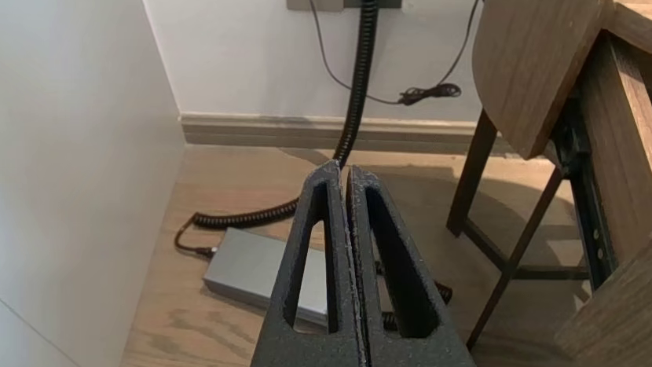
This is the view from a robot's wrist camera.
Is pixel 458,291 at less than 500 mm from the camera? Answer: No.
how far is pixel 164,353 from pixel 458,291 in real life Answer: 46.1 cm.
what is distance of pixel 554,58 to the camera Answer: 36.5 cm.
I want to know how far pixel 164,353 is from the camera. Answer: 73.3 cm.
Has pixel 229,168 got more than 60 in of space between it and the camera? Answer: No.
